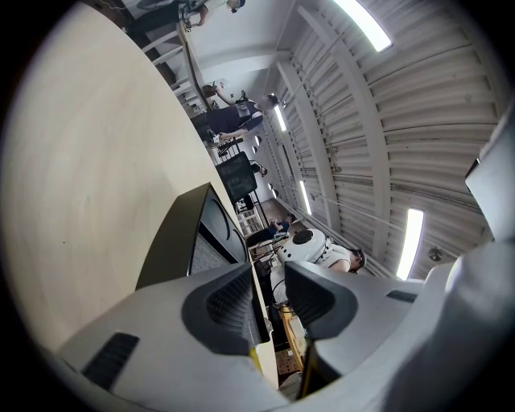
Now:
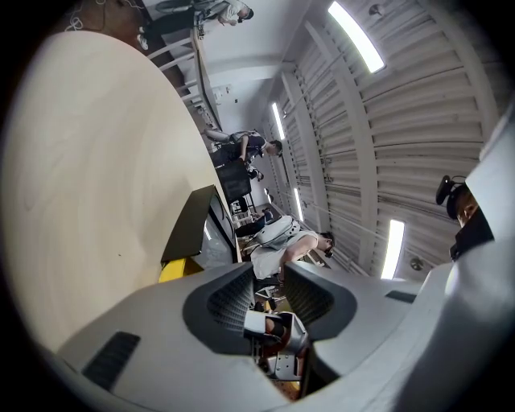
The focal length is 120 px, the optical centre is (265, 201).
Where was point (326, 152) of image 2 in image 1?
[331, 140]
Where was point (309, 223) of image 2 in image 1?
[318, 216]
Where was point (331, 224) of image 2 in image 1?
[340, 215]
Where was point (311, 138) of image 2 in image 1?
[314, 126]
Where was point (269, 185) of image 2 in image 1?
[273, 179]
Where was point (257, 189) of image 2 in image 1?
[261, 185]
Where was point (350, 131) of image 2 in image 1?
[356, 117]
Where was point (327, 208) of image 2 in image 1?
[336, 199]
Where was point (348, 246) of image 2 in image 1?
[361, 238]
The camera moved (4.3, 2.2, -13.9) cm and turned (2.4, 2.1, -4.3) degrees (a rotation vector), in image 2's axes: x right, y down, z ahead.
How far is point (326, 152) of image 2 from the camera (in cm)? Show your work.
Match in image 1: (331, 140)
Lens distortion: too large to triangulate
Estimated depth ~ 256.2 cm
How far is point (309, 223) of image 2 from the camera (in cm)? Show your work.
Match in image 1: (318, 216)
Lens distortion: small
With the camera's turn undone = (318, 216) rotated by (-2.4, -2.1, 4.3) degrees = (312, 225)
Shift in x = 312 - 309 = 3 px, too small to triangulate
Estimated depth ~ 406.1 cm
